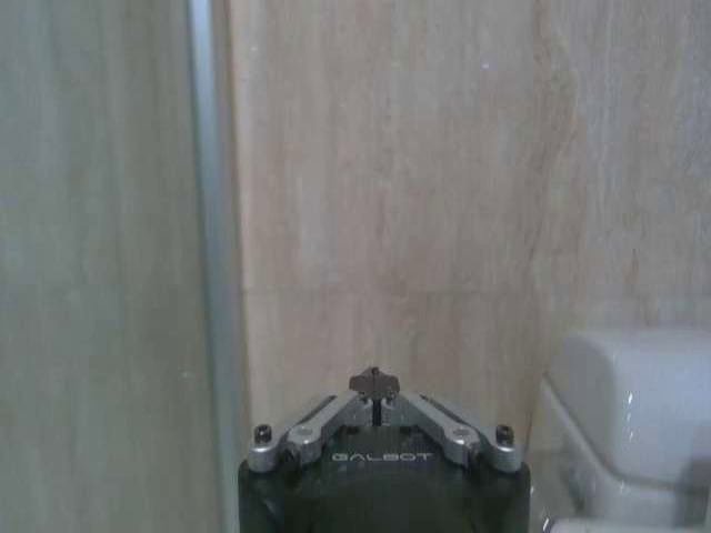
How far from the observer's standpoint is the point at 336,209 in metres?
0.450

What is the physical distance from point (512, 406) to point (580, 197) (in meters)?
0.204

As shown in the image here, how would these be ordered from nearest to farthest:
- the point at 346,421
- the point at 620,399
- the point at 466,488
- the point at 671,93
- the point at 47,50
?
the point at 466,488, the point at 346,421, the point at 620,399, the point at 671,93, the point at 47,50

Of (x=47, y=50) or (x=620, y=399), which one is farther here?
(x=47, y=50)

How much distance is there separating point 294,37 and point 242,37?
7.0 centimetres

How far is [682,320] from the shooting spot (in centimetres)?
41.8

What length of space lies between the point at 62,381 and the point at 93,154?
0.243m

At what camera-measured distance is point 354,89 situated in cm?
43.6

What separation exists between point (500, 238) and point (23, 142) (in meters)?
0.622

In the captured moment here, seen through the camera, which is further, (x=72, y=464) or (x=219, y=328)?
(x=72, y=464)

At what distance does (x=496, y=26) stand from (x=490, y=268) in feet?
0.682

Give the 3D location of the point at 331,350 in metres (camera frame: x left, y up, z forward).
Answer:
(0.037, -0.075, 0.465)

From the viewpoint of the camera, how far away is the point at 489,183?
42.5 cm

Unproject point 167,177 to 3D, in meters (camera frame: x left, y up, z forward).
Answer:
(0.239, 0.089, 0.445)

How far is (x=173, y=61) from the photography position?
432 millimetres

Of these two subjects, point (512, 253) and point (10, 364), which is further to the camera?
point (10, 364)

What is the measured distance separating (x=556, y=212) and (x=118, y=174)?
0.542 metres

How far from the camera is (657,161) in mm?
403

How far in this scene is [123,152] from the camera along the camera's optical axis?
45.6cm

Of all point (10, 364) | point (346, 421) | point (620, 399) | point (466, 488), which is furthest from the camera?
point (10, 364)

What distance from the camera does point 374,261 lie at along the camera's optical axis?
1.474 ft

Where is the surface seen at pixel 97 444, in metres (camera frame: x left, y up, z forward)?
(0.370, -0.182, 0.504)

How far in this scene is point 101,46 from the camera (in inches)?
17.87
